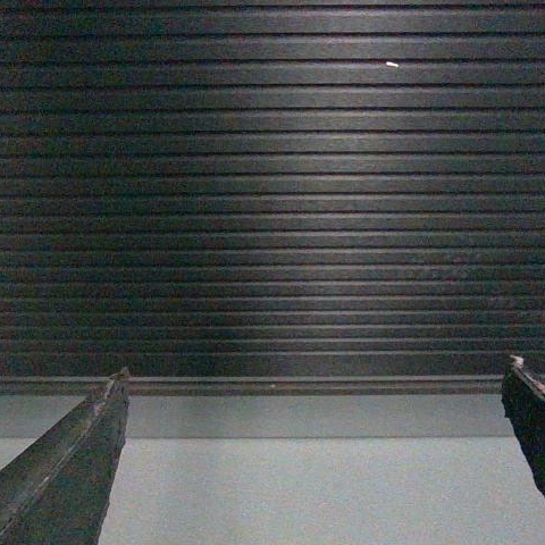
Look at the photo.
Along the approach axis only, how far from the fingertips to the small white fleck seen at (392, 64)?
0.415 m or so.
